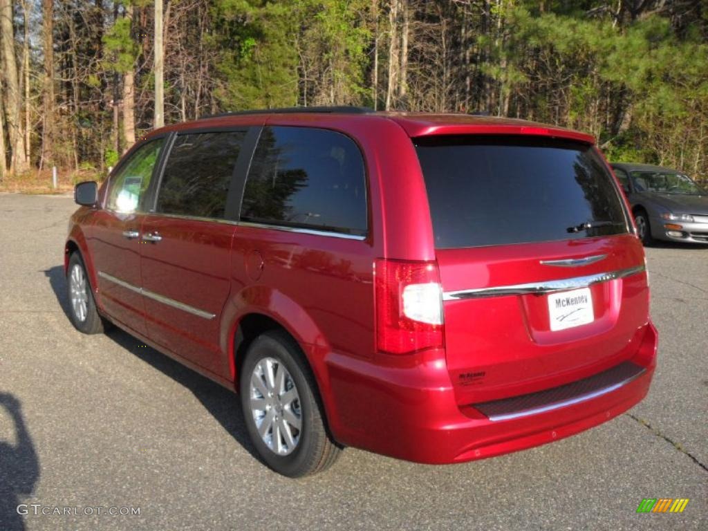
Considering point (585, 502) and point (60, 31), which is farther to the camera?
point (60, 31)

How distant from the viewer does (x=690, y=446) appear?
3.78 metres

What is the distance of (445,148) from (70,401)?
2965 mm

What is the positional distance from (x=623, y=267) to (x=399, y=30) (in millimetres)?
34303

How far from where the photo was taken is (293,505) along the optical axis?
310cm

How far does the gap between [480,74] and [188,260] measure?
37.8 metres

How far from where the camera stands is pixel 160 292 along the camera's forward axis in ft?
14.0

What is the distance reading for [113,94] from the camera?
106 feet

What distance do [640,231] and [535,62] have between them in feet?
49.1

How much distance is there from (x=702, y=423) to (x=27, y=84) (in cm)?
3106

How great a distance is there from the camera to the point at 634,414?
13.8ft

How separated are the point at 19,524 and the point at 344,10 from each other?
36.5 m

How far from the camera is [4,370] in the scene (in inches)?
191

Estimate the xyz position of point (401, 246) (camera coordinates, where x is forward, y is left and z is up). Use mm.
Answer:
(2721, -193, 77)

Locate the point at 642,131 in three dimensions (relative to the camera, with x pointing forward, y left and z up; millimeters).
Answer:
(22000, -9507, 4429)

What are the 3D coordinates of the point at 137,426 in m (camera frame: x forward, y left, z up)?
(3.94, 1.27, -0.95)

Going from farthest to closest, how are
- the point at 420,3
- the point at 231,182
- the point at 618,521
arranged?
the point at 420,3 → the point at 231,182 → the point at 618,521

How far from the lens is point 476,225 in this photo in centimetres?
286

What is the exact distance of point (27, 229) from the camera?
12.8 meters

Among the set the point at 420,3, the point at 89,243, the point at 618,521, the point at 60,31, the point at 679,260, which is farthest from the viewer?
the point at 420,3

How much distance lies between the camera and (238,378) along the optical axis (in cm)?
371

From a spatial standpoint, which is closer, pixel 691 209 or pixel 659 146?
pixel 691 209

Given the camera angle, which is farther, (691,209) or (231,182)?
(691,209)
